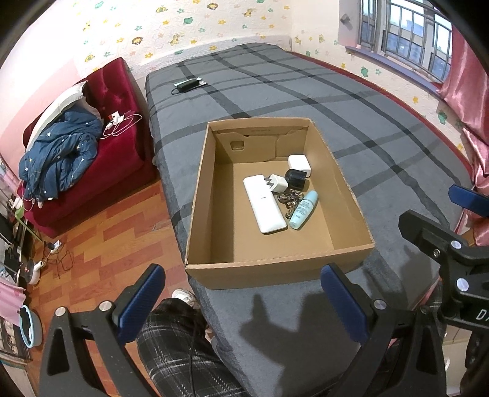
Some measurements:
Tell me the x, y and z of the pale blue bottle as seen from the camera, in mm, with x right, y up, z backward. (109, 2, -317)
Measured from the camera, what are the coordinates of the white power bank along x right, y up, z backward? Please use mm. (43, 13, -337)
